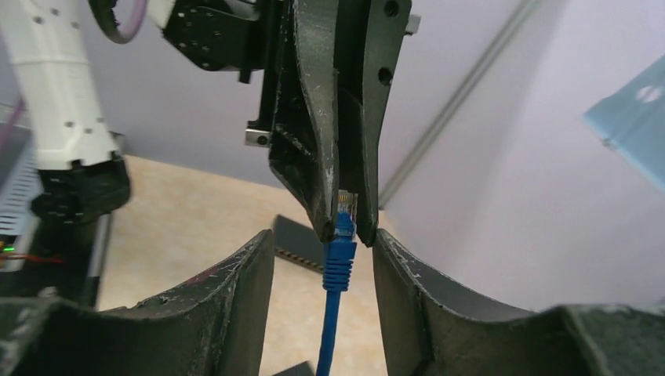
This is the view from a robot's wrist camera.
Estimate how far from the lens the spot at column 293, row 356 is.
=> 507mm.
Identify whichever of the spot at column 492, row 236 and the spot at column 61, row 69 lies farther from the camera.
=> The spot at column 492, row 236.
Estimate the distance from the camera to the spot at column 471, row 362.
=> 53mm.
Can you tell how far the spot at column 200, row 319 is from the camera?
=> 63mm.
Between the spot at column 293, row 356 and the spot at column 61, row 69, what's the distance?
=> 465mm.
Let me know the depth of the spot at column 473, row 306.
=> 69mm.
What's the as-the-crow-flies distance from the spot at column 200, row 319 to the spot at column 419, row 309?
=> 44mm.
